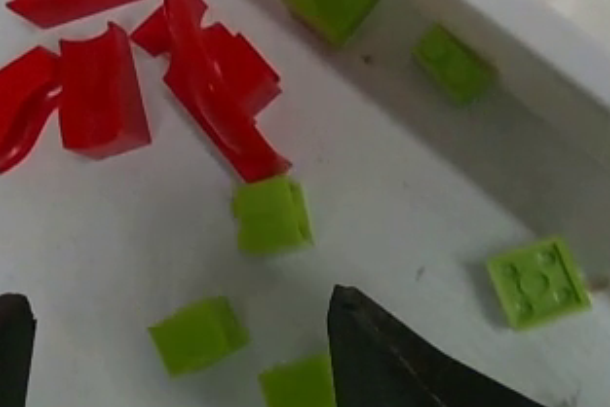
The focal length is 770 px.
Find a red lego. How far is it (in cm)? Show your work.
Pixel: (100, 100)
Edge pixels: (61, 101), (137, 84)
Span in the image = sqrt((137 - 61)^2 + (101 - 84)^2) = 78 px
Physical span: about 1.9 cm
Depth = focal length * physical span / span in the image = 770 * 1.9 / 78 = 18.8 cm
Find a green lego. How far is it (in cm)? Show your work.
Pixel: (538, 281)
Edge pixels: (499, 297), (577, 270)
Span in the image = sqrt((577 - 499)^2 + (297 - 270)^2) = 83 px
Physical span: about 1.6 cm
Depth = focal length * physical span / span in the image = 770 * 1.6 / 83 = 14.8 cm
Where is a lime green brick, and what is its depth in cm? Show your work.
Pixel: (205, 330)
Edge pixels: (159, 355), (236, 317)
Span in the image = sqrt((236 - 159)^2 + (355 - 317)^2) = 86 px
Physical span: about 2.0 cm
Depth = focal length * physical span / span in the image = 770 * 2.0 / 86 = 17.9 cm
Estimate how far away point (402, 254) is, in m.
0.175
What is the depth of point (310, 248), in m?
0.181
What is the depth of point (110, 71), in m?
0.191
